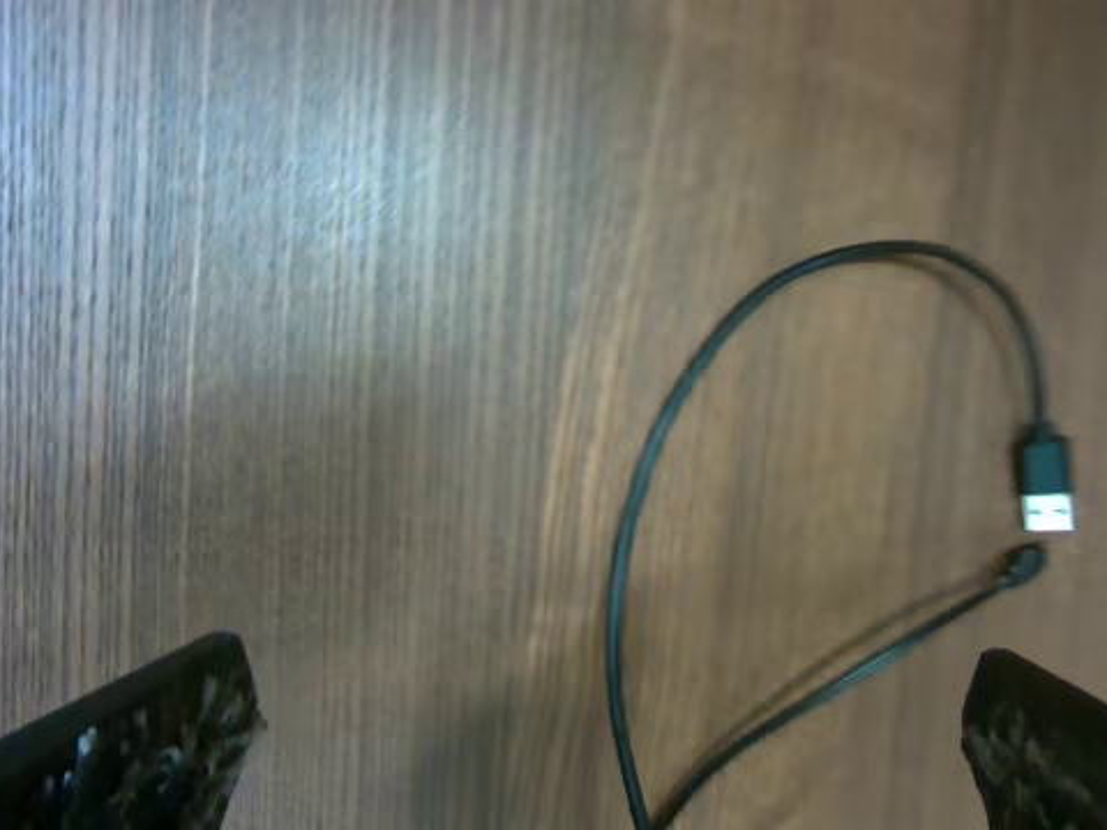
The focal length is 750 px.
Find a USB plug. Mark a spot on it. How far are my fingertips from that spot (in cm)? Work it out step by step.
Where the fingertips would meet: at (611, 681), depth ≈ 9.5 cm
USB plug: at (1045, 487), depth ≈ 22.7 cm
Ahead = object depth - fingertip depth = 22.7 - 9.5 = 13.2 cm
Right of the fingertips ≈ 13.1 cm
Down from the fingertips ≈ -1.2 cm
Total distance = √(ahead² + right² + down²) = √(13.2² + 13.1² + (-1.2)²) = 18.6 cm
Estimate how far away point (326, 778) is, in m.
0.162
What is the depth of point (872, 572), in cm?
21.4
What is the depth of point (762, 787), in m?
0.206
